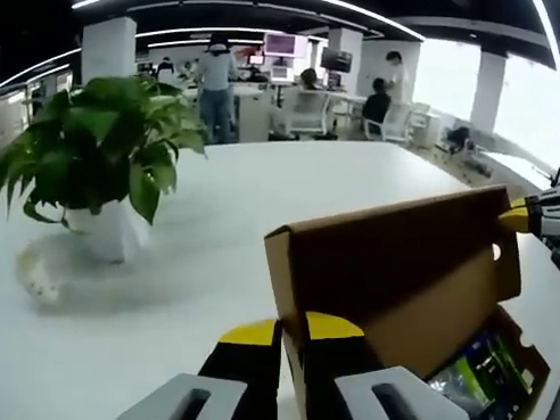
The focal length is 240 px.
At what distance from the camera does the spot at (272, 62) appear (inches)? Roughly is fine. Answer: around 123 inches
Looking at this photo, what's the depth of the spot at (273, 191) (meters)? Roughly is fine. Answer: around 0.60 meters
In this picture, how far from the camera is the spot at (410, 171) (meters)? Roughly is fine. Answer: around 0.83 meters
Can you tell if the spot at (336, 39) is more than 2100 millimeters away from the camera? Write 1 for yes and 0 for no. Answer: 1
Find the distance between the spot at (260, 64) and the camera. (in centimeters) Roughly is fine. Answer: around 574 centimeters
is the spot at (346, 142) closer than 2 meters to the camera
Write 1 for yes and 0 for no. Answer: 1
